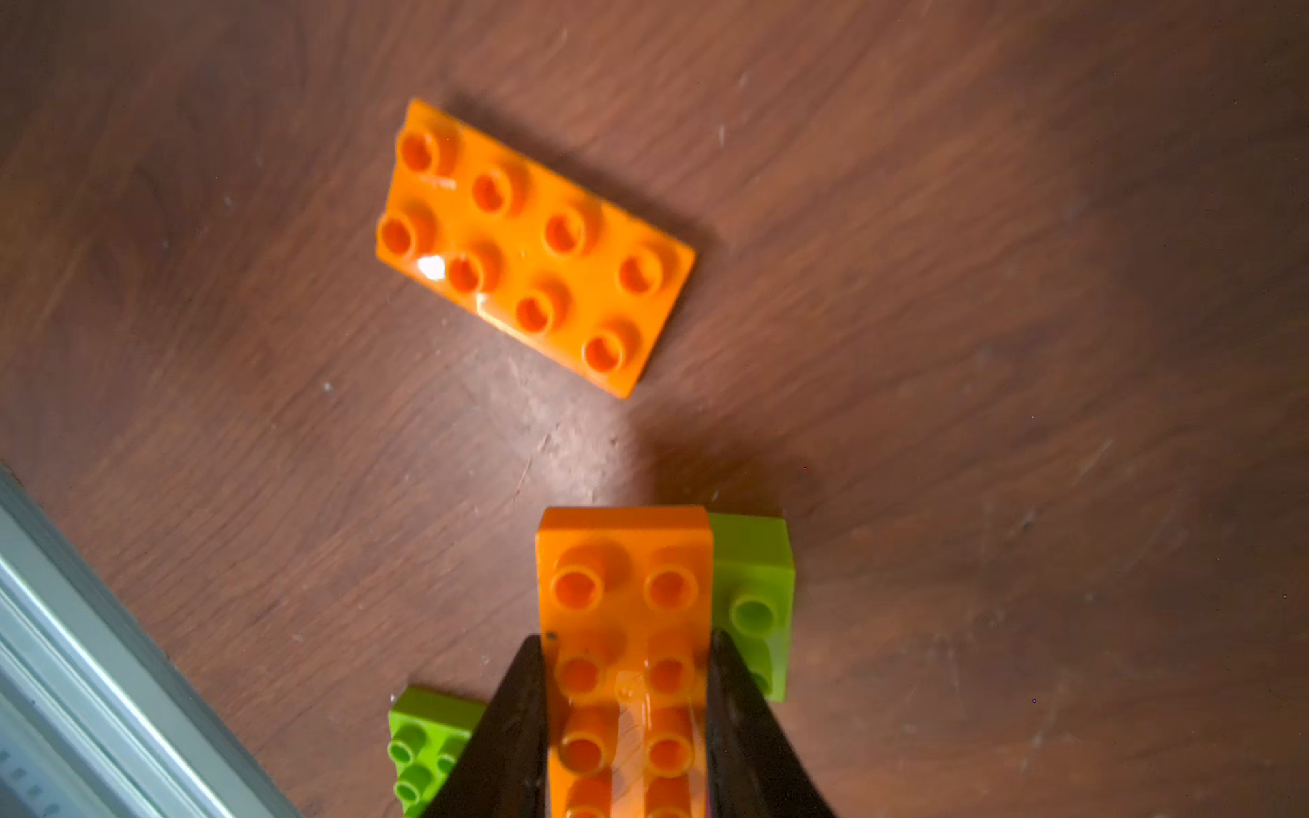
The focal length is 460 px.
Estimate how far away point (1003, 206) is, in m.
0.085
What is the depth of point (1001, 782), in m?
0.118
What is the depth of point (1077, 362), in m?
0.089
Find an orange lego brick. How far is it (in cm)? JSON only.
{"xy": [525, 248], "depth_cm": 9.8}
